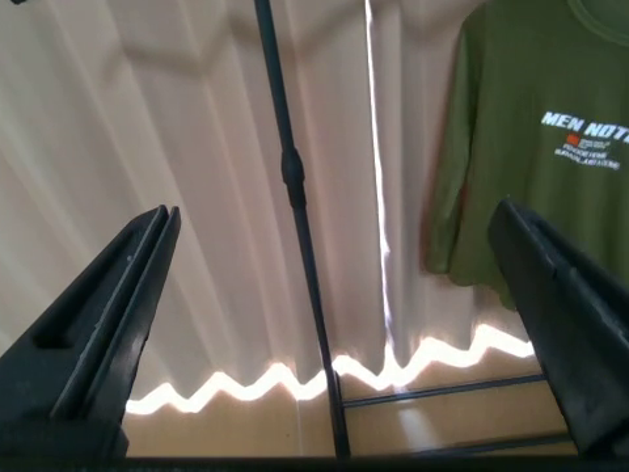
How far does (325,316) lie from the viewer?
1213mm

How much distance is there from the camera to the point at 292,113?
82.0cm

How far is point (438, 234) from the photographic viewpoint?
3.064 feet

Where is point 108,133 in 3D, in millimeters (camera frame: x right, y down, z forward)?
(-393, -195, 801)

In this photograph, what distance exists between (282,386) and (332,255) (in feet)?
1.730

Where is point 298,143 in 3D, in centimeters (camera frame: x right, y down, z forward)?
(-3.6, -18.6, 86.5)

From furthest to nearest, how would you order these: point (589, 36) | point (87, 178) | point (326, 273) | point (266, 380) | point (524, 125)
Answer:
point (266, 380), point (326, 273), point (87, 178), point (524, 125), point (589, 36)

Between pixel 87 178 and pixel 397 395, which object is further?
pixel 397 395

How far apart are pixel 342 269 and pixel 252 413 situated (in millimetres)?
558

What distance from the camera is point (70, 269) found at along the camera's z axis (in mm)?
977

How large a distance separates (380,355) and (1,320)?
3.346 ft

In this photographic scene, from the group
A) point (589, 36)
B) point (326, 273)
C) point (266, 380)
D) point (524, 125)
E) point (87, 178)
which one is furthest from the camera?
point (266, 380)

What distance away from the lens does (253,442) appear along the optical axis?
4.001 feet

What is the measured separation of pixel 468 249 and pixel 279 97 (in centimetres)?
53.8

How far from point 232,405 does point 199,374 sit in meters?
0.139

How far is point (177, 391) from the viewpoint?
1316 mm

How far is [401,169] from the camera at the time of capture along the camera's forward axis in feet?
2.791

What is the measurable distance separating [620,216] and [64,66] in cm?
91.7

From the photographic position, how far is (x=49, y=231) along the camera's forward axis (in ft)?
2.993

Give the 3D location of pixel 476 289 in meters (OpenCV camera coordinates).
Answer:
(0.420, 0.139, 1.140)

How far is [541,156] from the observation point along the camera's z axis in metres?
0.698

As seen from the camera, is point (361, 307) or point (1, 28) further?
point (361, 307)

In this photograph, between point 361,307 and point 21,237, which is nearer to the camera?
point 21,237
